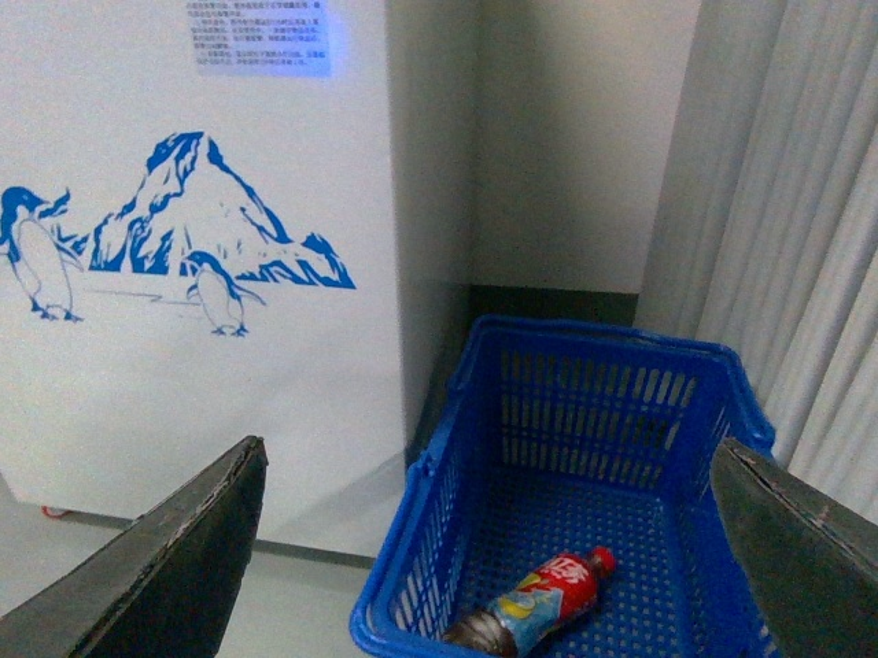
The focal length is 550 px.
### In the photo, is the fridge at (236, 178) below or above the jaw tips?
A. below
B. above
B. above

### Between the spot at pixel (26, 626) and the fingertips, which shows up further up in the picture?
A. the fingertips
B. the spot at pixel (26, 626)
A. the fingertips

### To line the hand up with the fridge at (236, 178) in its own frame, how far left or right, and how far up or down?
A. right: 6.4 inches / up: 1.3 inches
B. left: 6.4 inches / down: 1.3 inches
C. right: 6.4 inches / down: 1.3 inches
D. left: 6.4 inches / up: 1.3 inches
B. left: 6.4 inches / down: 1.3 inches

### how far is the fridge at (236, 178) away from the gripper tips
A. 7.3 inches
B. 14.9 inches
B. 14.9 inches

